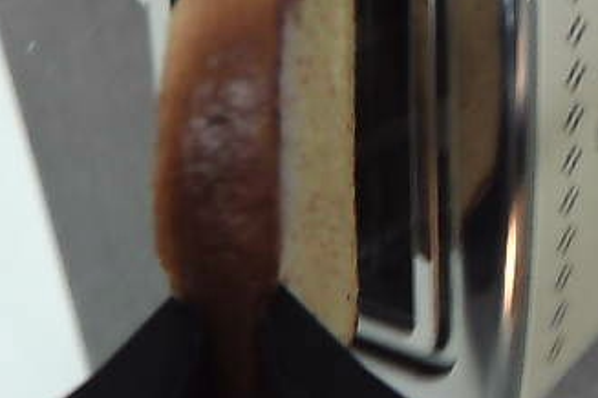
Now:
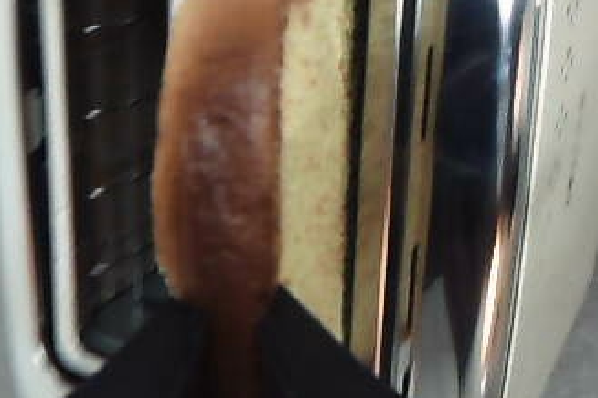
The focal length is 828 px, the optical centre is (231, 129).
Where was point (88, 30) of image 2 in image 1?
hidden
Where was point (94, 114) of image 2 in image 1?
hidden
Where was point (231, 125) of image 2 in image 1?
moved
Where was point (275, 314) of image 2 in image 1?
on the gripper
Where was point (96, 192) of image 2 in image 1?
hidden
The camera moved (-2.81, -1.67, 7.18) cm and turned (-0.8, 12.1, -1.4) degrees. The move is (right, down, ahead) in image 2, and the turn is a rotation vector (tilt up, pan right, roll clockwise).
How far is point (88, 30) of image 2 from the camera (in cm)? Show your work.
Same point in image 1: hidden, so can't triangulate
Estimated depth ≈ 23.8 cm
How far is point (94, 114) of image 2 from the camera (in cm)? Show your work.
Same point in image 1: hidden, so can't triangulate
Estimated depth ≈ 24.7 cm
